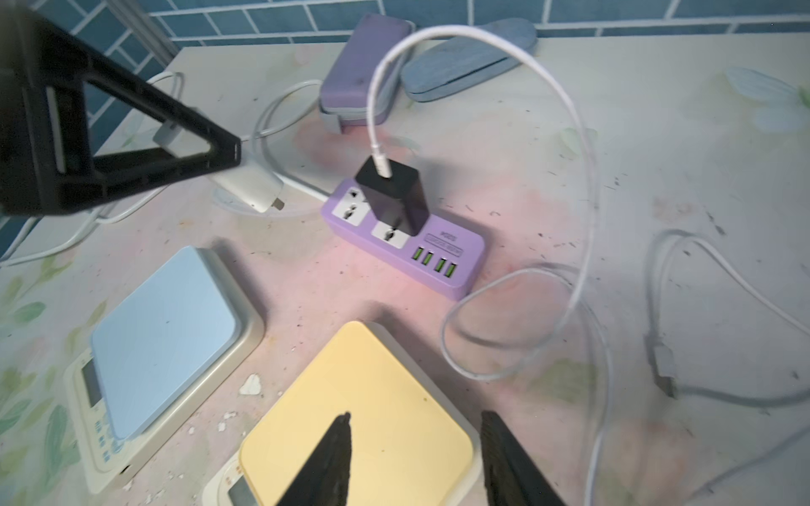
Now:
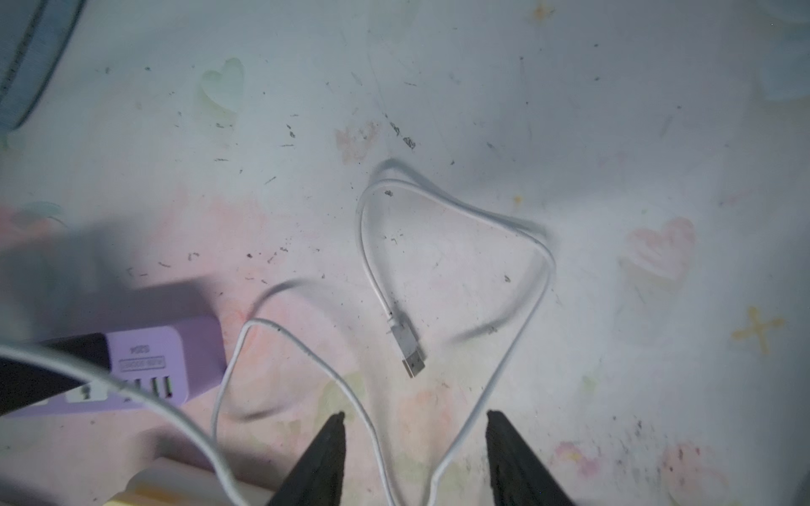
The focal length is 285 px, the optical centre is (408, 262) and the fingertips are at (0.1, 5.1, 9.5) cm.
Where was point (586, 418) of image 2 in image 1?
out of view
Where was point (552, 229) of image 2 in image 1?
out of view
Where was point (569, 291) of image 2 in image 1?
out of view
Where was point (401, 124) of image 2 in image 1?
[717, 217]
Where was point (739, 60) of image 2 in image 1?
out of view
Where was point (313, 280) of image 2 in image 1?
[588, 277]
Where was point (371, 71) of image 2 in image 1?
[703, 176]
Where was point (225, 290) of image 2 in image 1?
[507, 246]
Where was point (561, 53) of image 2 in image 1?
out of view
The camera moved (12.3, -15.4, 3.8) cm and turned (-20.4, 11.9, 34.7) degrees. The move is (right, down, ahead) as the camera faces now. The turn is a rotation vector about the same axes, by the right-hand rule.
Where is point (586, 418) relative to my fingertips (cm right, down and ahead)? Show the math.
In image 1: out of view, so can't triangulate
Estimated depth ≈ 17.8 cm
Right of the camera ≈ 11.1 cm
Down from the camera ≈ 9.1 cm
Offset = (right, down, depth) - fingertips = (11.1, 9.1, 17.8) - (0.1, 5.1, 9.5) = (11.0, 4.0, 8.3) cm
Would closing now pinch that exact spot? no
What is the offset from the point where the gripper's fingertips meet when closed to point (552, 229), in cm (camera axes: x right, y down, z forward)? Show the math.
In image 1: out of view, so can't triangulate
Estimated depth ≈ 17.6 cm
Right of the camera ≈ 8.8 cm
Down from the camera ≈ -1.9 cm
Offset = (right, down, depth) - fingertips = (8.8, -1.9, 17.6) - (0.1, 5.1, 9.5) = (8.7, -7.0, 8.1) cm
Would closing now pinch that exact spot? no
